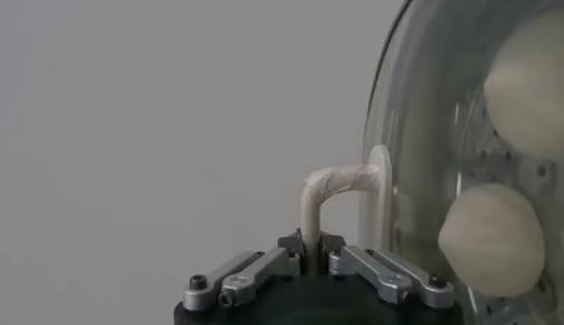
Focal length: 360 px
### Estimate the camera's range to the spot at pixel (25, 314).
Approximately 48.7 cm.

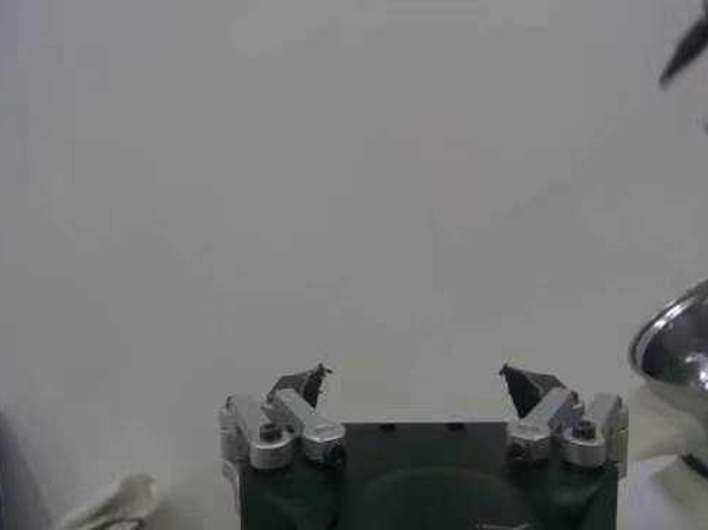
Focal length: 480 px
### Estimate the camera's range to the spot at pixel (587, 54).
Approximately 60.6 cm.

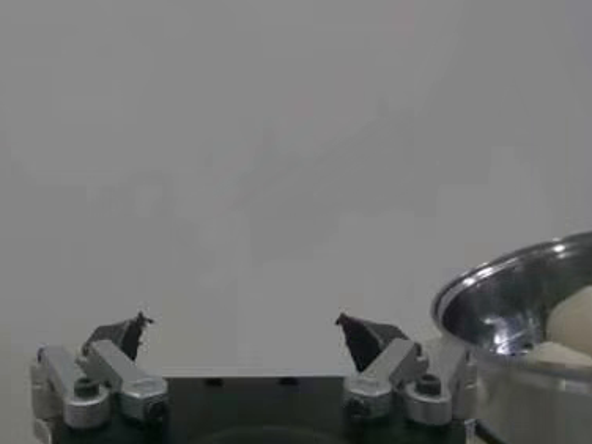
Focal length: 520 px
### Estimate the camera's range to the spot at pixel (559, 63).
Approximately 69.1 cm.

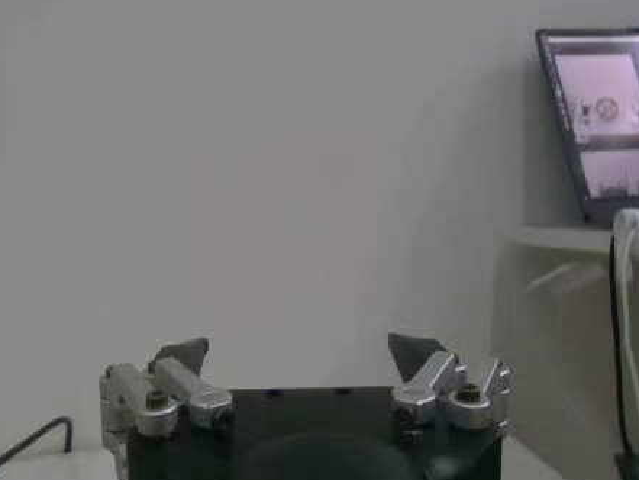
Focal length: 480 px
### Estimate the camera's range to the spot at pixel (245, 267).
Approximately 59.2 cm.

